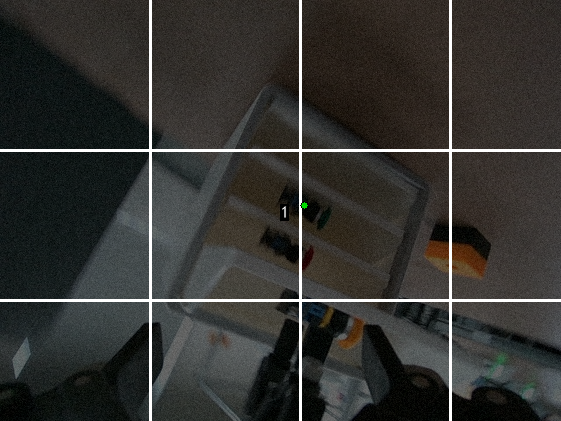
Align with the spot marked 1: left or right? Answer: right
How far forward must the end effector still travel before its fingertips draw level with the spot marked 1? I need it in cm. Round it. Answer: about 33 cm
